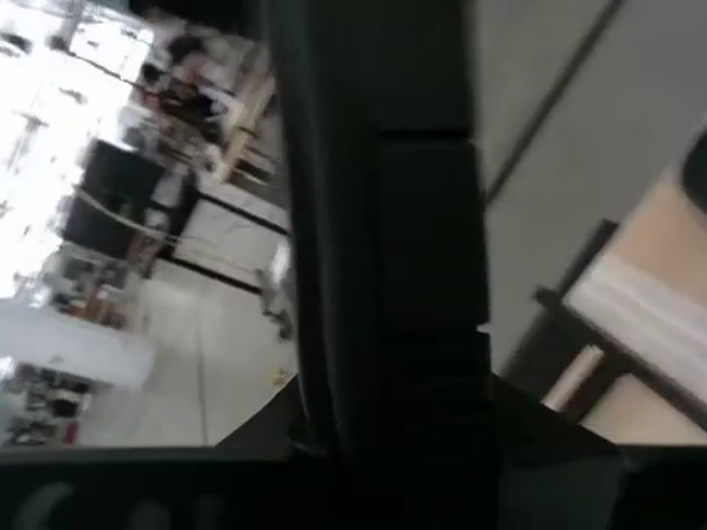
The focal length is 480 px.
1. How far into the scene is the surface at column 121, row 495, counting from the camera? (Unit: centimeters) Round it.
approx. 4 cm
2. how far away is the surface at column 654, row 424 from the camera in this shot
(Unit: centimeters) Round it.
approx. 27 cm
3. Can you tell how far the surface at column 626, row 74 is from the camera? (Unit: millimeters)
approx. 1669 mm
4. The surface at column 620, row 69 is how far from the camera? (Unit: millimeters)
approx. 1695 mm
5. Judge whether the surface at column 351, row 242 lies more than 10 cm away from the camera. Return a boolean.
false
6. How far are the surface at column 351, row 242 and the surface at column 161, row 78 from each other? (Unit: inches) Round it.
approx. 134 in
